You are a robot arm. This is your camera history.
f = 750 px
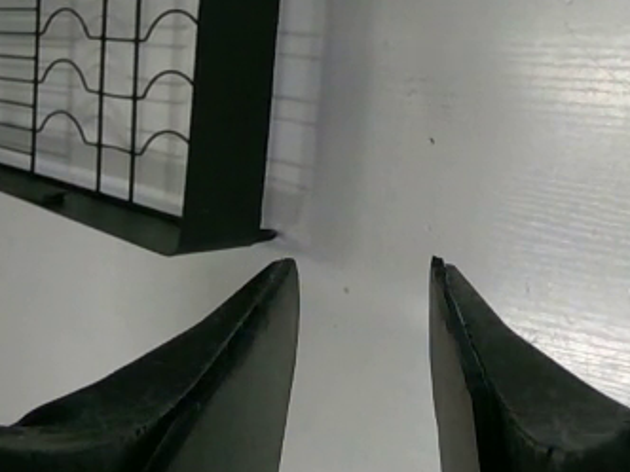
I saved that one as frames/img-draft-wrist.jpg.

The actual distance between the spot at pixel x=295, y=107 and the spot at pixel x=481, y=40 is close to 12.1 centimetres.
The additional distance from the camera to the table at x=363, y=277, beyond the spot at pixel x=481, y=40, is 6.3 centimetres.
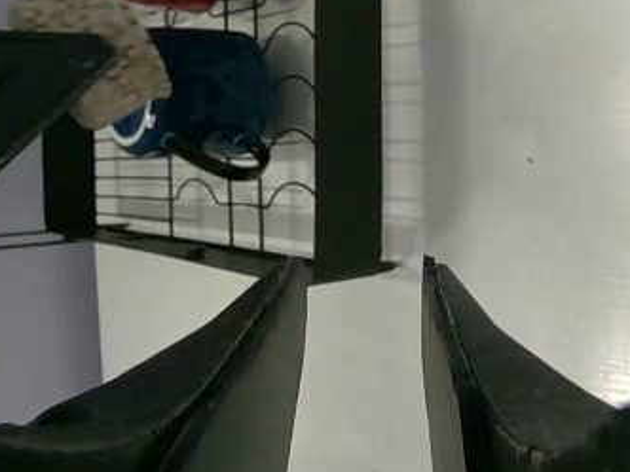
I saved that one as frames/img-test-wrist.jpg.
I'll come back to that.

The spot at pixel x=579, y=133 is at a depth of 35.7 centimetres.
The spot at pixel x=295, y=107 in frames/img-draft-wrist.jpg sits 41.0 centimetres from the camera.
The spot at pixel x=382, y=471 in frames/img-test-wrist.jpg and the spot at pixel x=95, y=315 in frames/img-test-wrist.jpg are 46.1 centimetres apart.
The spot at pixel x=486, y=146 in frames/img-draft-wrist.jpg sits 33.0 centimetres from the camera.
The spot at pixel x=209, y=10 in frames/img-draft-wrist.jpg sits 34.7 centimetres from the camera.
